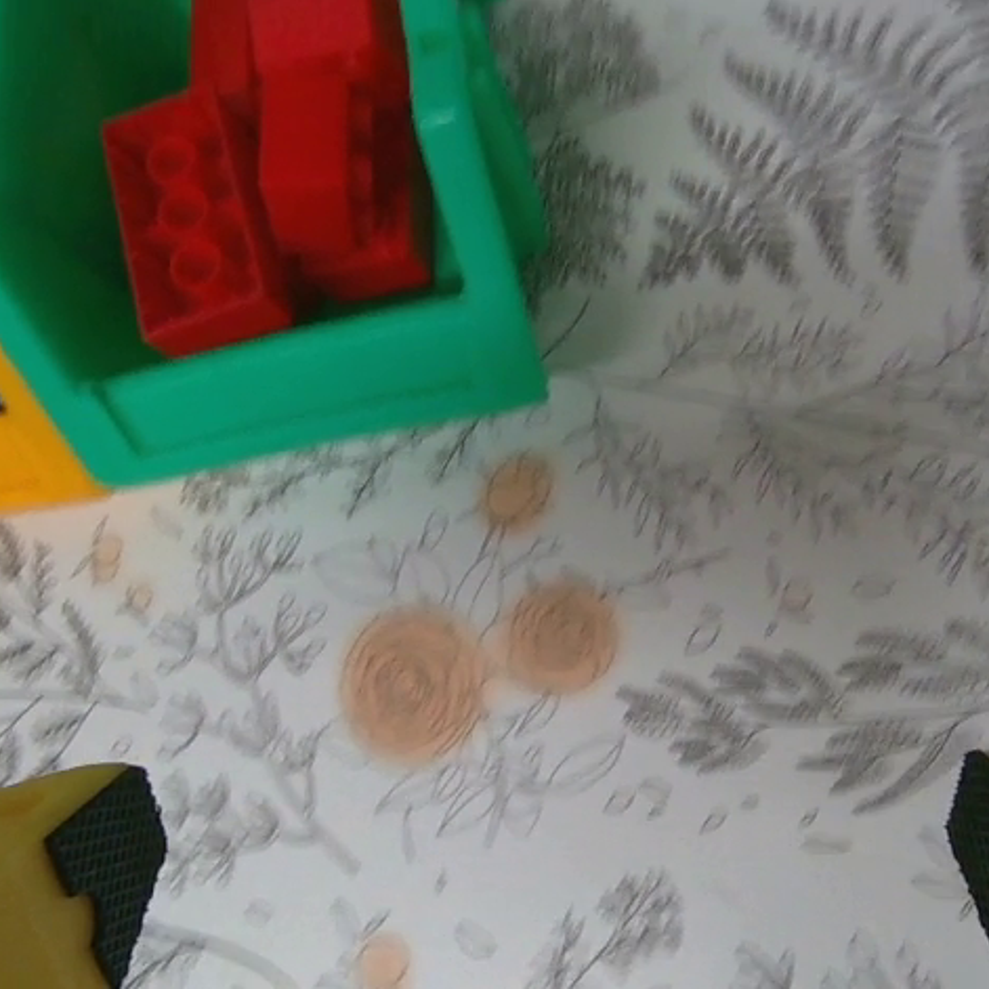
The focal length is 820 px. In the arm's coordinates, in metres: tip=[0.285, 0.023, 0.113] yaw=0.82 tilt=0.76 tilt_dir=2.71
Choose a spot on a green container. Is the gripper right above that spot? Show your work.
Green container: at (61, 55)
Spot straight below the gripper: (677, 754)
Error right in the image ≈ -0.140 m
Error up in the image ≈ 0.175 m
Image right, in the arm's axes = (cos(yaw), sin(yaw)) = (cos(0.82), sin(0.82)) = (0.682, 0.731)
Image up, in the arm's axes = (-sin(yaw), cos(yaw)) = (-0.731, 0.682)
Move = error right · image right + error up · image up = -0.140 · (0.682, 0.731) + 0.175 · (-0.731, 0.682) = (-0.223, 0.017) m
New position = tip + move = (0.285, 0.023) + (-0.223, 0.017) = (0.062, 0.040) m
Distance to move = √((-0.223)² + 0.017²) = 0.224 m
Lined up (within 0.02 m)? 0.224 ≥ 0.02, so no
